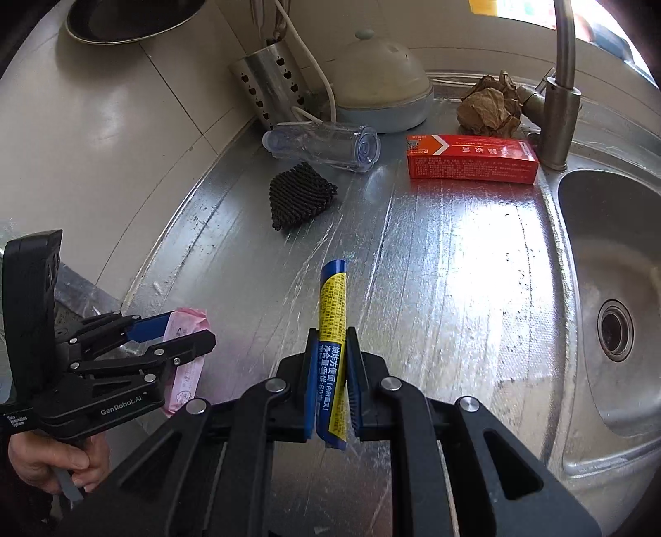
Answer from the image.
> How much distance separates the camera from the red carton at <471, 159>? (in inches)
7.7 in
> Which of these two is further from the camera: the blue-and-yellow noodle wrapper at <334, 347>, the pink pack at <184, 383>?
the pink pack
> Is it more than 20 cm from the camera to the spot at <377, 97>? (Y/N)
Y
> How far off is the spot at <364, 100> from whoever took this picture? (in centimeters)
25.9 cm
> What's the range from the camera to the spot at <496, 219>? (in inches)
7.4 in
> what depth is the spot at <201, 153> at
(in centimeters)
31.5 cm
